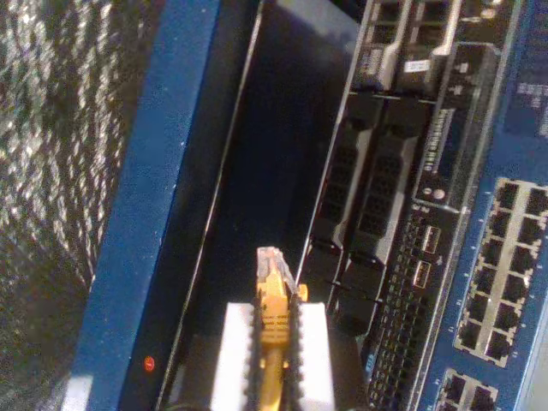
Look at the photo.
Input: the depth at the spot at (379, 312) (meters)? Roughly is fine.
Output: Estimated at 0.27 meters.
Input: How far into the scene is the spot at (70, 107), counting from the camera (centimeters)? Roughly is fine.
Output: 28 centimeters or so.
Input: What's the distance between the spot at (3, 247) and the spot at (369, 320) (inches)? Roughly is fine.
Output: Around 8 inches, point to point.
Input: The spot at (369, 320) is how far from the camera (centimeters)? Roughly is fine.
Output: 28 centimeters.
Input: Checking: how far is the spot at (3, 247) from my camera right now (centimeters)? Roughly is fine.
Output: Estimated at 27 centimeters.
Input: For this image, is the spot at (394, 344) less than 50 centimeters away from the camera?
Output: Yes
